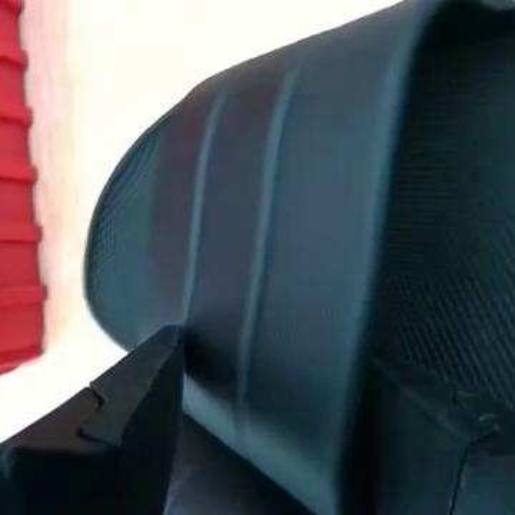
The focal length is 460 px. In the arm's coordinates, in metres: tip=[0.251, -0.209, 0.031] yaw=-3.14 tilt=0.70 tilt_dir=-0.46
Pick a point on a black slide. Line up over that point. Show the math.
Black slide: at (349, 215)
Where the gripper would land: (252, 342)
Offset right in the image ≈ 0.028 m
Offset up in the image ≈ 0.029 m
Image right, in the arm's axes = (cos(yaw), sin(yaw)) = (cos(-3.14), sin(-3.14)) = (-1.000, -0.002)
Image up, in the arm's axes = (-sin(yaw), cos(yaw)) = (0.002, -1.000)
Move = offset right × image right + offset up × image up = 0.028 × (-1.000, -0.002) + 0.029 × (0.002, -1.000) = (-0.028, -0.029) m
Goal = tip + move = (0.251, -0.209) + (-0.028, -0.029) = (0.223, -0.238) m
Length of the move = √((-0.028)² + (-0.029)²) = 0.040 m
Already lined up (within 0.02 m)? 0.040 ≥ 0.02, so no
